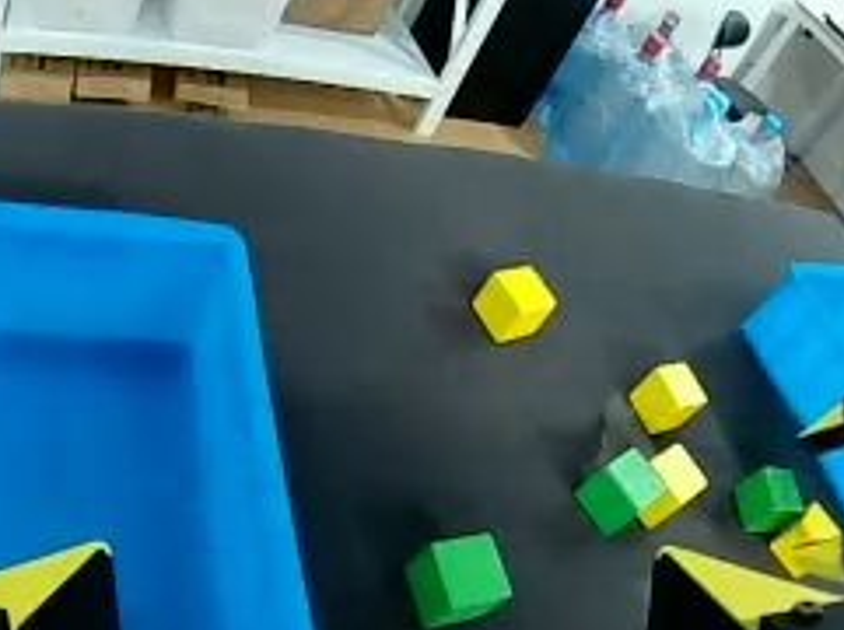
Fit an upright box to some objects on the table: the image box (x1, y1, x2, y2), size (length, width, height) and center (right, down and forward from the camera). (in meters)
1. green cube: [406, 532, 511, 630]; [0.034, 0.033, 0.026]; [0.015, 0.114, 0.297] m
2. green cube: [574, 448, 665, 536]; [0.032, 0.028, 0.029]; [0.101, 0.094, 0.367] m

